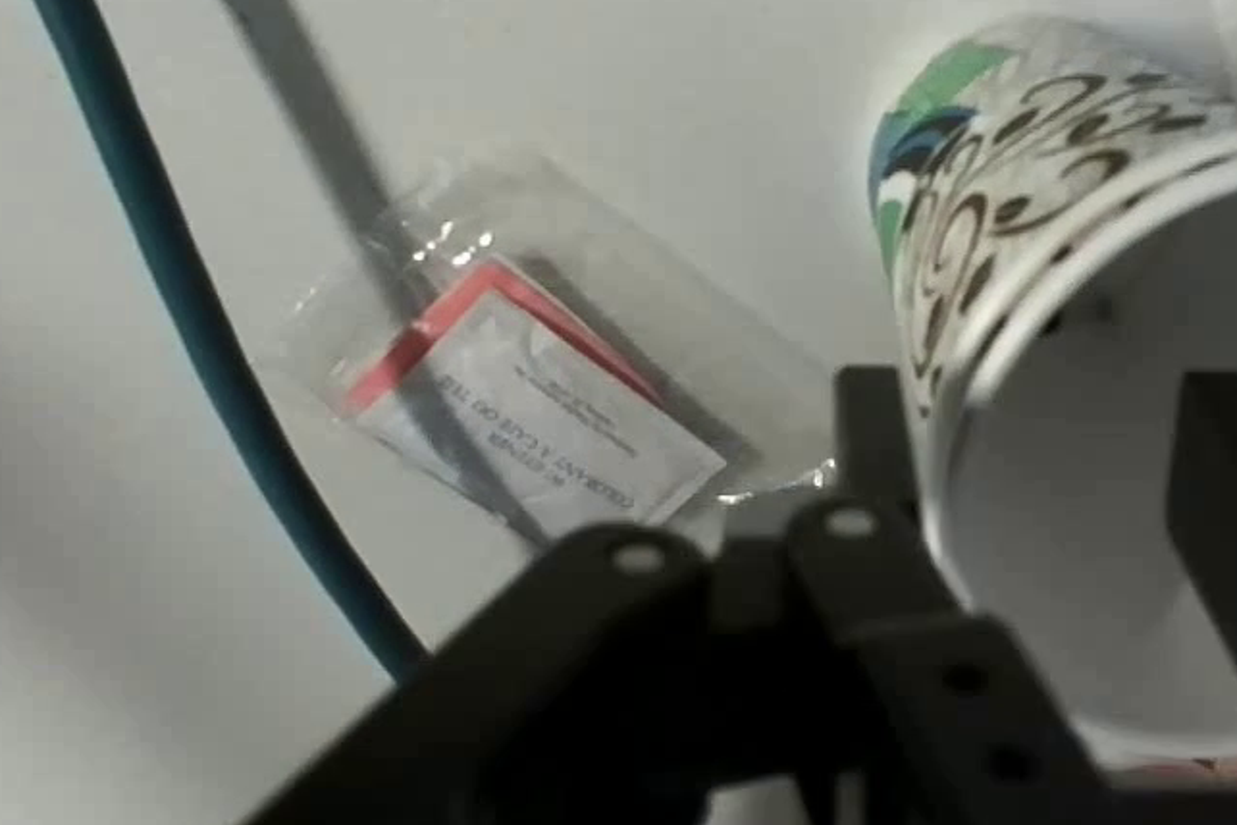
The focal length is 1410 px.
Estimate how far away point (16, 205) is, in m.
0.26
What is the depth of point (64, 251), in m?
0.27
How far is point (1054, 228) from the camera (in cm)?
17.0
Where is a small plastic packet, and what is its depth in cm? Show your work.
Pixel: (519, 345)
Endpoints: (370, 236), (737, 504)
Apparent size = √((737 - 370)² + (504 - 236)²) = 454 px
Actual size ≈ 9.7 cm
Depth = focal length · actual size / apparent size = 1410 · 9.7 / 454 = 30.1 cm
